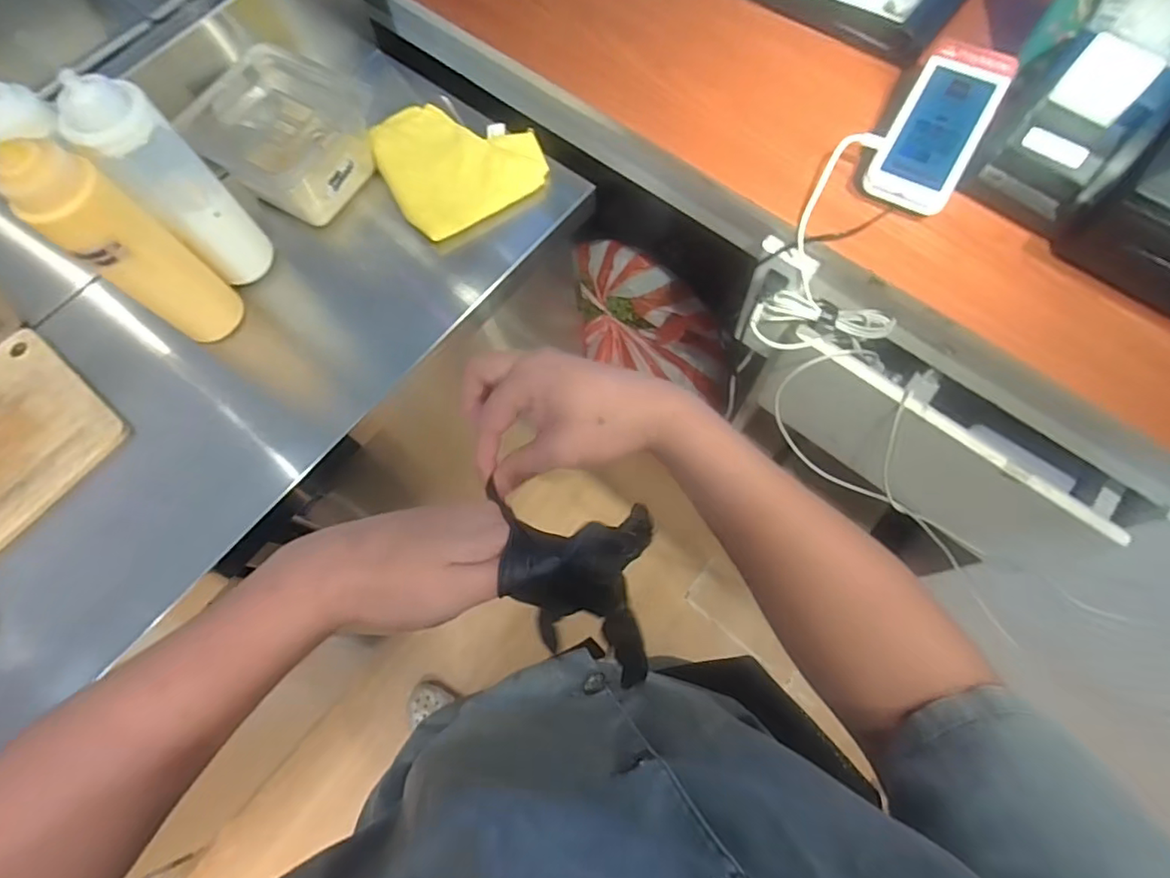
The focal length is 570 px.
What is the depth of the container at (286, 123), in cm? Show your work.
Edge pixels: (221, 75), (368, 180)
True span ≈ 20.8 cm
Span in the image = √((368 - 221)² + (180 - 75)²) = 181 px
Distance from the camera = focal length × true span / span in the image = 570 × 20.8 / 181 = 65.5 cm
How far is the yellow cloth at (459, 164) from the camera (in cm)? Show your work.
Edge pixels: (396, 203), (532, 131)
True span ≈ 18.5 cm
Span in the image = √((532 - 396)² + (203 - 131)²) = 154 px
Distance from the camera = focal length × true span / span in the image = 570 × 18.5 / 154 = 68.5 cm
